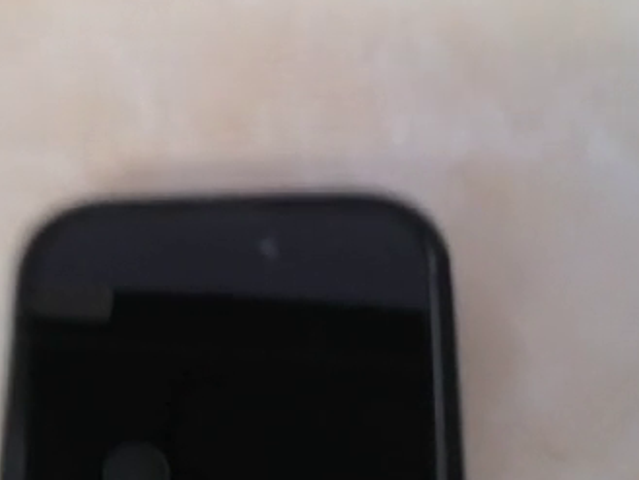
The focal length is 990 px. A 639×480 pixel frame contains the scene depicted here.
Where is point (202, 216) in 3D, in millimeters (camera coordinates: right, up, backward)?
(-20, 4, -167)

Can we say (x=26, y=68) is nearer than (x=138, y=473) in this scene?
No

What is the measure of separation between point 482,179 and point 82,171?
2.92 inches

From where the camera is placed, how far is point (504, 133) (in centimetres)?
18.4

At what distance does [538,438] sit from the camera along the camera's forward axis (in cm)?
16.8

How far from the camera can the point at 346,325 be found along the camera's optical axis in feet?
0.54

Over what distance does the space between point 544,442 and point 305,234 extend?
0.05 m

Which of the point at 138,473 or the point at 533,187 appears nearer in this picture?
the point at 138,473

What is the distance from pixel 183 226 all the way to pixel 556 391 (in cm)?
7.0

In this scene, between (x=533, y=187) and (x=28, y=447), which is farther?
(x=533, y=187)

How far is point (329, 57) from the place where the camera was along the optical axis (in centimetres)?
18.8

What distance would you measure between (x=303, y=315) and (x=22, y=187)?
2.39 inches

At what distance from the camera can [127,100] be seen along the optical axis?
18.6 cm

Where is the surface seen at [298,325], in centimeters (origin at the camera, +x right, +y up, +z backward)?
(-0.4, -1.4, -16.3)

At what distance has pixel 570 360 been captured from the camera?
171 millimetres

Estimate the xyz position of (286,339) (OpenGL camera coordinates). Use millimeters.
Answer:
(-5, -16, -163)

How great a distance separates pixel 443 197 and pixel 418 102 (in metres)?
0.02

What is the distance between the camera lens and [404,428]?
0.522 feet

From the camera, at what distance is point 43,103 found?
187 mm

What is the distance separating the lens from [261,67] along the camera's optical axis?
0.617ft

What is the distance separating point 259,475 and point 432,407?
1.19 inches
